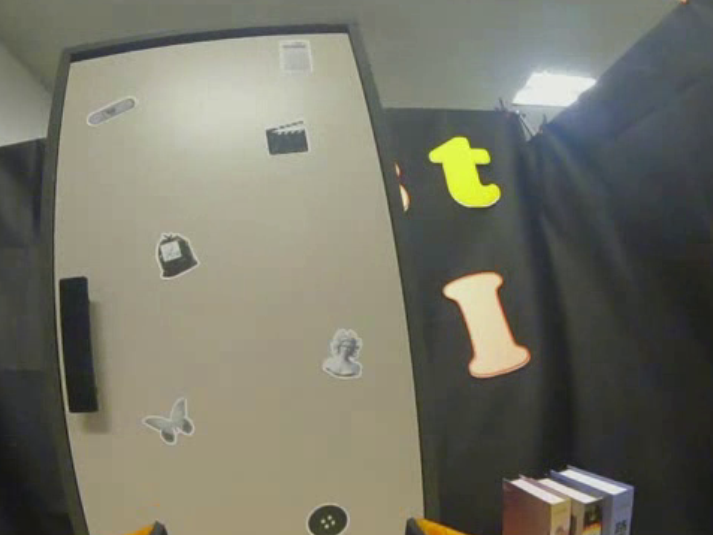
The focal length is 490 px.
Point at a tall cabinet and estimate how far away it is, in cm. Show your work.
Position in the image: (233, 332)
Endpoints: (55, 355), (405, 320)
Size in pixels = sqrt((405 - 55)^2 + (355 - 320)^2) = 352 px
Actual size: about 32.4 cm
Depth = focal length * actual size / size in pixels = 490 * 32.4 / 352 = 45.1 cm
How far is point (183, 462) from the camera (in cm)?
41.7
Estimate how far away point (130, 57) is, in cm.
46.1
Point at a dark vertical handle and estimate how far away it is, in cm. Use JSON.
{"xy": [78, 342], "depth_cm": 41.6}
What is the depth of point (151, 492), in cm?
41.2
